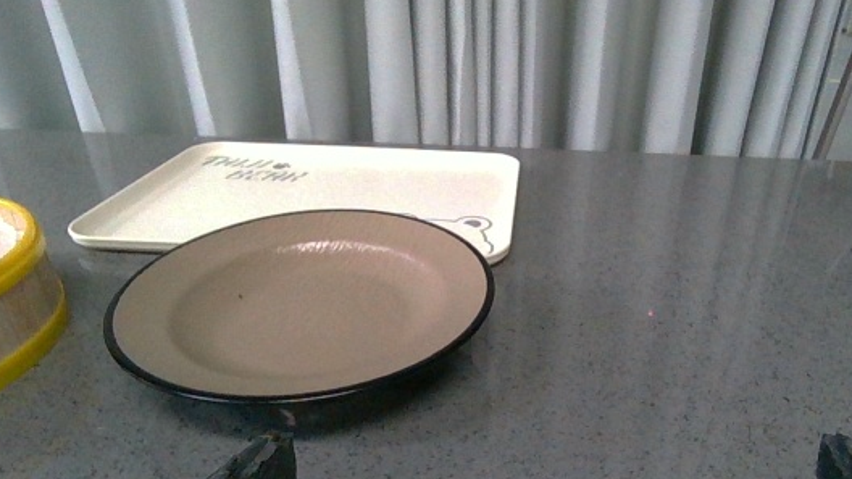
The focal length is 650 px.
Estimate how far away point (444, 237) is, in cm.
45.0
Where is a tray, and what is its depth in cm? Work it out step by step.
Position in the image: (217, 186)
Opposite edges: (115, 193), (513, 208)
Apparent size = sqrt((513 - 115)**2 + (208 - 193)**2) = 398 px
True size ~ 37.7 cm
Distance from the camera = focal length * true size / apparent size = 650 * 37.7 / 398 = 61.6 cm
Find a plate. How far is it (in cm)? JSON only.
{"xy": [299, 307], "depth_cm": 41.9}
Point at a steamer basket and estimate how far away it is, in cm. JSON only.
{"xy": [18, 291], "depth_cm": 37.6}
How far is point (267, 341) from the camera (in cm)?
38.7
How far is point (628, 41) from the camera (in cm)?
75.1
